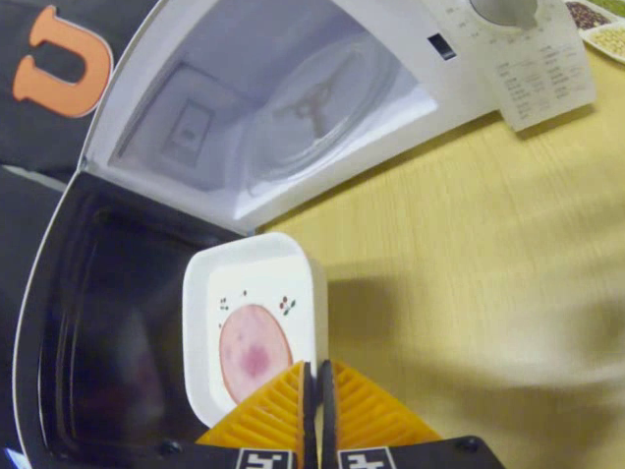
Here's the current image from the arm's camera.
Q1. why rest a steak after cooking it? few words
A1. So it keeps its juices

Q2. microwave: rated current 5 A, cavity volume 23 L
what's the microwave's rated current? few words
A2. 5 A

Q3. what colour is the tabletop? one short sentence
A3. The tabletop is a light yellowish wood colour.

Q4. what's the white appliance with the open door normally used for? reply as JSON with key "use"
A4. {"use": "heating food"}

Q5. Find the distance between the spot at [281, 291] and the camera.
A5. 18.8cm.

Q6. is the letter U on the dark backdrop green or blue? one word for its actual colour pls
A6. Orange

Q7. distance camera the white food tray at [254, 326]
A7. 19.5cm.

